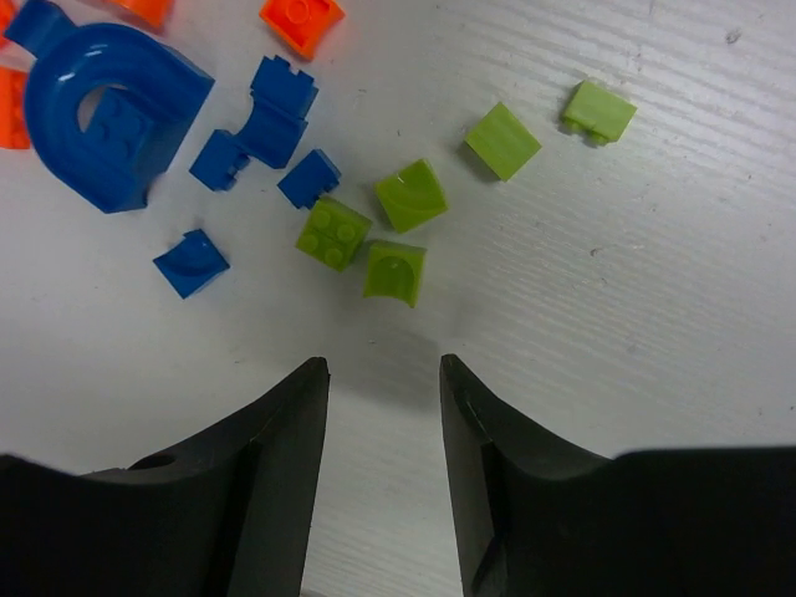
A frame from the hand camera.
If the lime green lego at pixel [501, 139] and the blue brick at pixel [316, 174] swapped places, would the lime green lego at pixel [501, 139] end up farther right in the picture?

no

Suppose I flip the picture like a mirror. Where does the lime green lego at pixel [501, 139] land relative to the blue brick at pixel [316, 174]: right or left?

left

